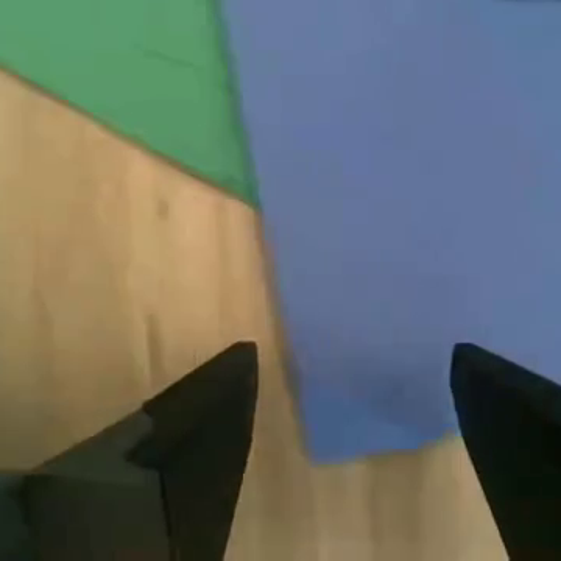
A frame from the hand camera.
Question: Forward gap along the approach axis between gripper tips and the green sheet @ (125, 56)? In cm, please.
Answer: 3.5 centimetres

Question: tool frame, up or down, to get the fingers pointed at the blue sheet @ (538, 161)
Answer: up

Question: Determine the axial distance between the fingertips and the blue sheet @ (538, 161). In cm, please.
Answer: 4.8 centimetres

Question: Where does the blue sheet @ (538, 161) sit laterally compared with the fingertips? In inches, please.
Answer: 2.0 inches to the right

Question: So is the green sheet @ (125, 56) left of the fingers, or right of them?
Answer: left

